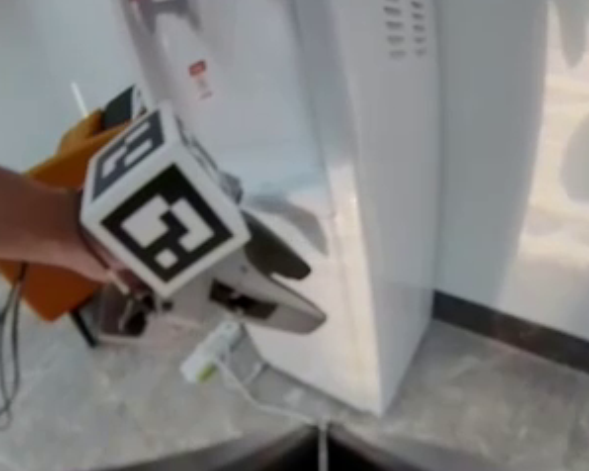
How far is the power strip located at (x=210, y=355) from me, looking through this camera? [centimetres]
~68.0 cm.

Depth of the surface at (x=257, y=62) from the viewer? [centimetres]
~27.3 cm.

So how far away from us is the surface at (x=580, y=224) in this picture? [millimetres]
~329 mm.

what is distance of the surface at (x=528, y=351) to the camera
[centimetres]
~47.9 cm.

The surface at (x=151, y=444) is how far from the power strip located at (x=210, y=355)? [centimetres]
~24.7 cm.

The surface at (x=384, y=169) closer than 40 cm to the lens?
Yes.

